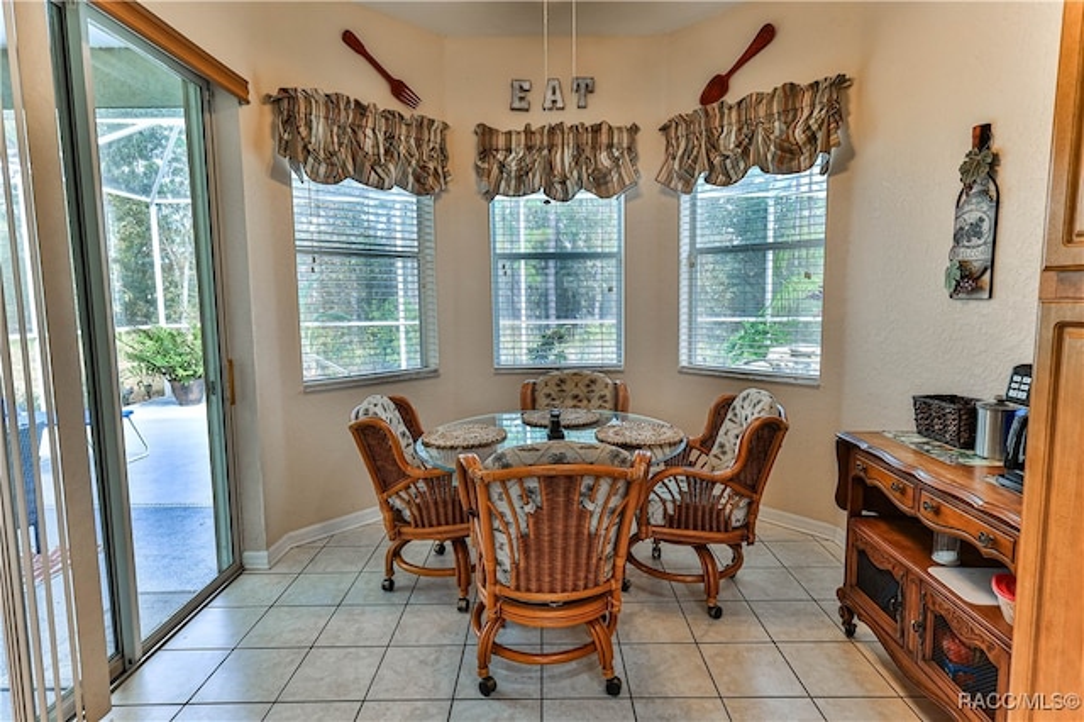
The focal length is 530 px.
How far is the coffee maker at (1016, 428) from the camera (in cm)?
154.9
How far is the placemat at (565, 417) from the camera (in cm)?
279.7
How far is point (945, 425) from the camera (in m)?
1.92
